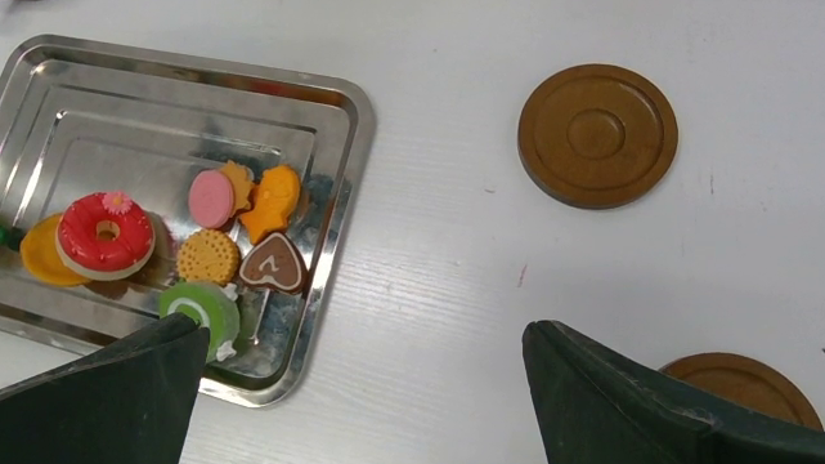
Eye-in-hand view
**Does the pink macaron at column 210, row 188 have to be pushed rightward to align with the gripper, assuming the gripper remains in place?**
Yep.

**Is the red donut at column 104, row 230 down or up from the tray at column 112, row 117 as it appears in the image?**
down

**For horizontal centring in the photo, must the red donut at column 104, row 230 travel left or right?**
right

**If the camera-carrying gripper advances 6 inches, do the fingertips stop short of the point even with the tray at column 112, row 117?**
Yep.

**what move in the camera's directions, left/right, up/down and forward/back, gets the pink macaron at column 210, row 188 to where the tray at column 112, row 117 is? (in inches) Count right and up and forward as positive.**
-4.0, 2.7, 2.1

